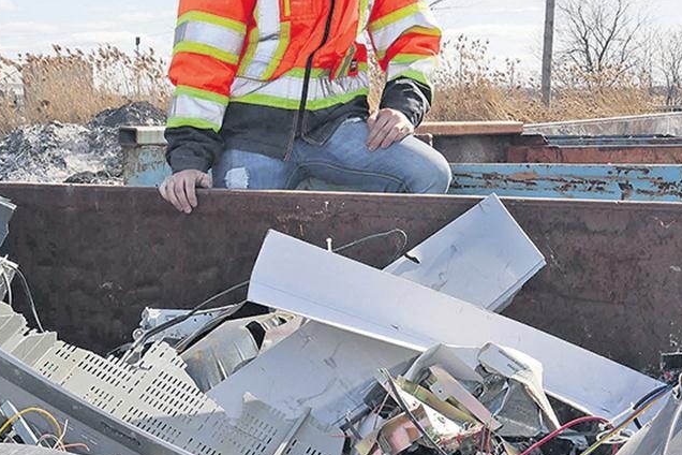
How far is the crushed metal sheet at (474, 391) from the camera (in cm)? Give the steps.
Opposite edges: (403, 375), (559, 423)
Physical span ≈ 37.1 cm
Span in the image = √((559 − 403)² + (423 − 375)²) = 163 px
Focal length ≈ 990 px
Distance from the camera = focal length × physical span / span in the image = 990 × 37.1 / 163 = 225.3 cm
